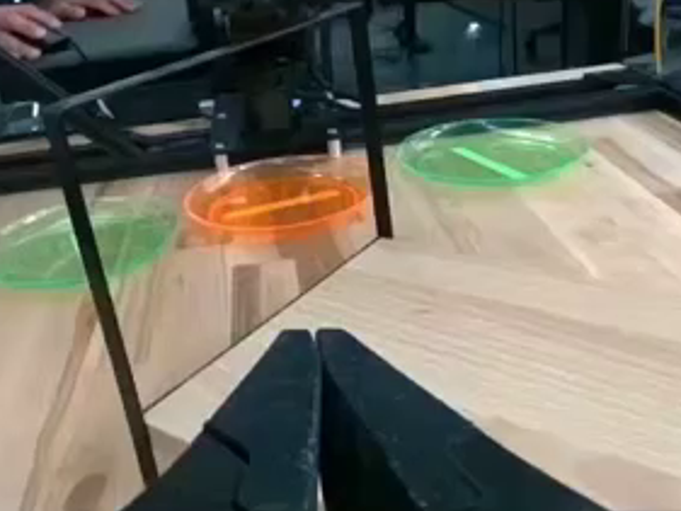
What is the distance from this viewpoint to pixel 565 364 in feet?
1.141

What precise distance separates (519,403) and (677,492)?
66 millimetres

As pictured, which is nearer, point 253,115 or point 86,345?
point 86,345

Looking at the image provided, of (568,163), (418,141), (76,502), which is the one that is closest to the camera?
(76,502)

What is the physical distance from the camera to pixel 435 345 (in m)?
0.368

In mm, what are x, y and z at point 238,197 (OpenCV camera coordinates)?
(-88, -50, 667)

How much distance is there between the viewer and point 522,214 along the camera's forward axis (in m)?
0.596

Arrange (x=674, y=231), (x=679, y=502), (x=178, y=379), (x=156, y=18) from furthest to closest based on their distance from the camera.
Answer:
(x=156, y=18) → (x=674, y=231) → (x=178, y=379) → (x=679, y=502)

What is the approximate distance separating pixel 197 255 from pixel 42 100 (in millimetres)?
278

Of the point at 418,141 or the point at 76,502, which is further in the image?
the point at 418,141

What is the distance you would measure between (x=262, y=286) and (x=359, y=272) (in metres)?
0.106

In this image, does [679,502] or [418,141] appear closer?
[679,502]

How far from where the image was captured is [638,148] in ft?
2.264

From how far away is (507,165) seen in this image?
2.225 feet

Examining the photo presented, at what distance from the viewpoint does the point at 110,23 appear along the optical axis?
115.7cm

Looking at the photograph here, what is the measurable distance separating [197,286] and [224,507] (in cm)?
47.9

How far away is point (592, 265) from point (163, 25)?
80.2cm

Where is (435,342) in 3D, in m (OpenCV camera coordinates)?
(0.042, 0.040, 0.370)

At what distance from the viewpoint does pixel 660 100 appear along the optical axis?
2.580 ft

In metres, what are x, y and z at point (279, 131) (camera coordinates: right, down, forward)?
(-0.059, -0.118, 0.748)

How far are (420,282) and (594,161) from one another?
0.317m

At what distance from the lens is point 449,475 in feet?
0.222

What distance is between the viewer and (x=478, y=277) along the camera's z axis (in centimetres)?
42.3
